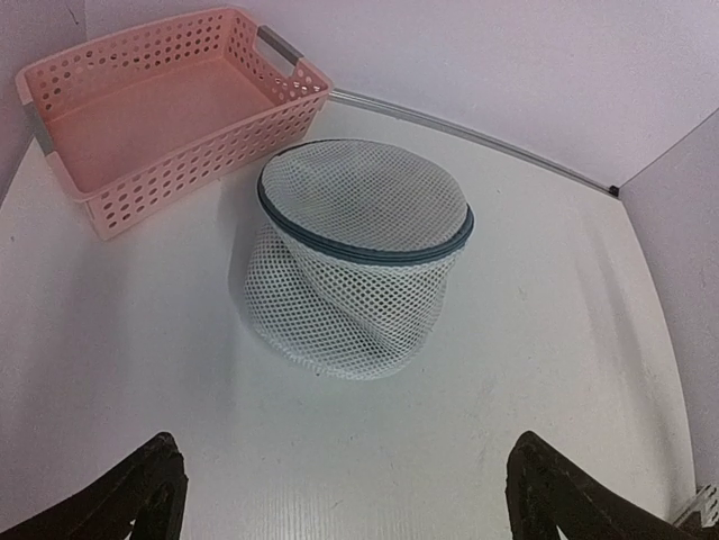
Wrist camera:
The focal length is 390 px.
<question>I'm trying to figure out how much farther back pixel (575, 327) is than pixel (240, 307). Any idea? Round it.</question>
<answer>6 inches</answer>
<question>I'm trying to figure out how much farther back pixel (534, 290) is than pixel (144, 404). Any idea? Round it.</question>
<answer>9 inches</answer>
<question>How far is pixel (534, 290) located from pixel (240, 307)? Round it.</question>
<answer>15 inches</answer>
<question>Let me check the distance from pixel (132, 405) to pixel (575, 327). Round it.</question>
<answer>22 inches</answer>
<question>Say the depth of pixel (132, 405). Round it.</question>
<answer>10 inches</answer>
<question>Camera-to-pixel (190, 405) range? Round it.</question>
<answer>11 inches</answer>
